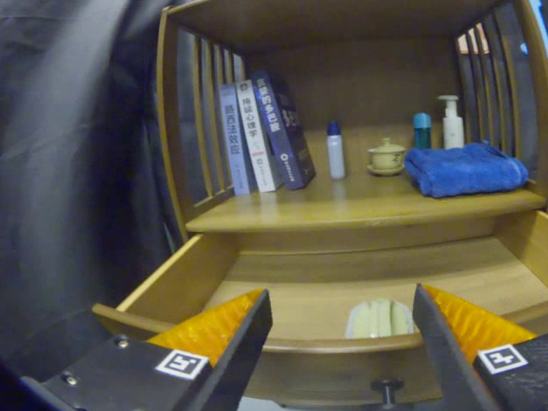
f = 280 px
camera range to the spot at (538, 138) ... 26.0 cm
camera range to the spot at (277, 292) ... 41.3 cm
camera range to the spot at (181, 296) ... 34.1 cm
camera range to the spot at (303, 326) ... 32.9 cm
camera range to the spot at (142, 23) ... 62.7 cm
